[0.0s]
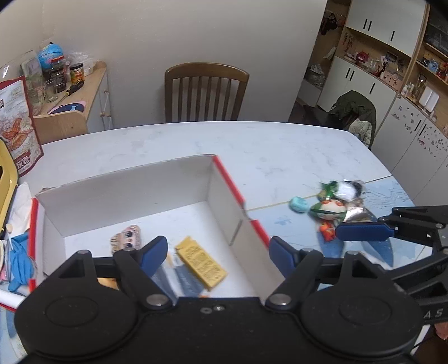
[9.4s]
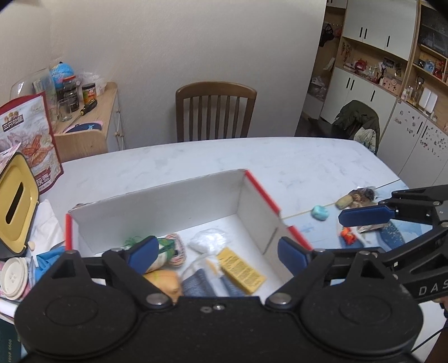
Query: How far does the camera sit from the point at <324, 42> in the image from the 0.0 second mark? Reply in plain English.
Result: Its depth is about 216.3 centimeters.
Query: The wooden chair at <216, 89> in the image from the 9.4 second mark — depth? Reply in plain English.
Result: Close to 101.0 centimeters.
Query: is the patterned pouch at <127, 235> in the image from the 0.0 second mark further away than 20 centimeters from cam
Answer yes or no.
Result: yes
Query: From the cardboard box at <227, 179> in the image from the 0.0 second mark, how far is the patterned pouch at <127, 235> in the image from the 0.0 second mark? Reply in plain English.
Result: It comes to 16.2 centimeters.
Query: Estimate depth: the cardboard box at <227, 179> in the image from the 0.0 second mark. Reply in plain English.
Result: 28.4 centimeters or so.
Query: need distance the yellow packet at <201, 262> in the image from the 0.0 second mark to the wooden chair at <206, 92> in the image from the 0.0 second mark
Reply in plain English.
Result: It's about 102.7 centimeters.
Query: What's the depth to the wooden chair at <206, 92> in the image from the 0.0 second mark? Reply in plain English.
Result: It's roughly 107.2 centimeters from the lens.
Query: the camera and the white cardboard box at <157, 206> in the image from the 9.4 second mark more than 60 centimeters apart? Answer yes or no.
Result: no
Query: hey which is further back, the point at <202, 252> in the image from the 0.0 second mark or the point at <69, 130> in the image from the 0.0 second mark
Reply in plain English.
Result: I think the point at <69, 130> in the image from the 0.0 second mark.
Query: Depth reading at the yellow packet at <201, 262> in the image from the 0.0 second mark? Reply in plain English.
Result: About 27.2 centimeters from the camera.
